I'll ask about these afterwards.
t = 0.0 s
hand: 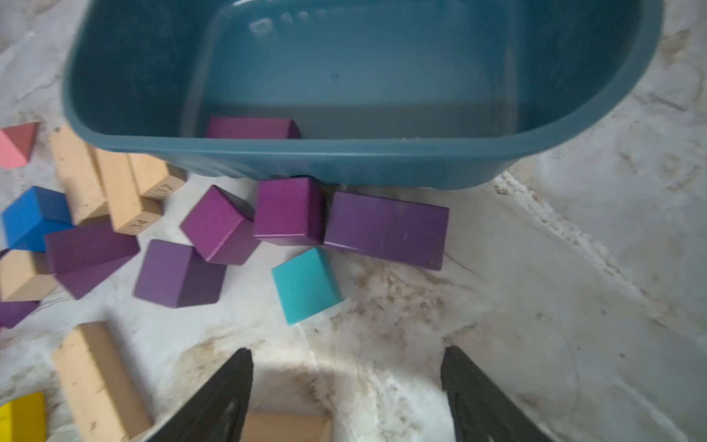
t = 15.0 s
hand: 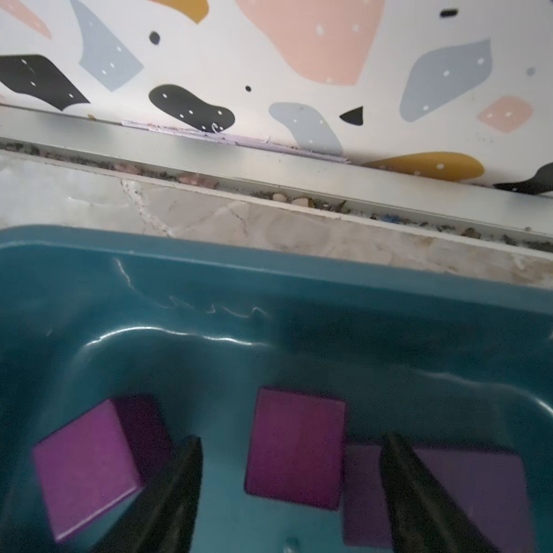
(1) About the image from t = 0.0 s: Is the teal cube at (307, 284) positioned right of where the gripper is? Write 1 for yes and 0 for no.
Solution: 0
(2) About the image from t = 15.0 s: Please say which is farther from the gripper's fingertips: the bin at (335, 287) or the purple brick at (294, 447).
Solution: The bin
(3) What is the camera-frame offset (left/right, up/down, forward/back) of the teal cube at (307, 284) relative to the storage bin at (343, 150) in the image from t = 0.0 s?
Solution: Left by 20 mm; down by 56 mm; forward by 38 mm
